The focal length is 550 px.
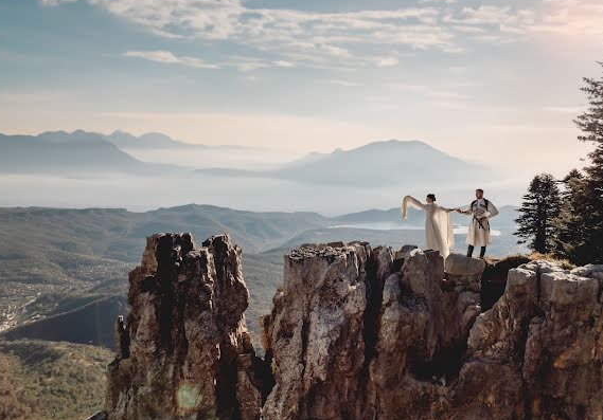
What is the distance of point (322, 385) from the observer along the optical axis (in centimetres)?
2591

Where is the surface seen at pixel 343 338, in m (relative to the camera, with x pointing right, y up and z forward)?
(2.02, -6.15, 25.83)

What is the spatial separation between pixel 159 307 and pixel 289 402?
842 cm

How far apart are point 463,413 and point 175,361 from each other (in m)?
14.4

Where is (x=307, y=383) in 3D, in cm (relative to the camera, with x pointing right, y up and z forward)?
(30, -834, 2576)

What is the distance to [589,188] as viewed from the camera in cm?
4034

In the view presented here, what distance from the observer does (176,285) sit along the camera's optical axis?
28.4 metres

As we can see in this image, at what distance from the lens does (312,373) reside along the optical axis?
25.8 m

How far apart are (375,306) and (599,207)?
862 inches

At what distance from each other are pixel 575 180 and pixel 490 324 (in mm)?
22792

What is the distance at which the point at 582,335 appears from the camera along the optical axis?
24.6 meters

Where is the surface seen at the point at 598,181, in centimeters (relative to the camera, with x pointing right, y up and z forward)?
(2156, 204, 3959)

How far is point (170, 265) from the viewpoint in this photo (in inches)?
1134

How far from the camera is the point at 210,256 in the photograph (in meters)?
29.2

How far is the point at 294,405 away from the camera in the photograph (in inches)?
1007

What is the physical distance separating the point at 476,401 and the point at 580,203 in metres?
22.0

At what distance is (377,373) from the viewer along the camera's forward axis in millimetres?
25560

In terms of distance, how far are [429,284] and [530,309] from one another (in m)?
4.76
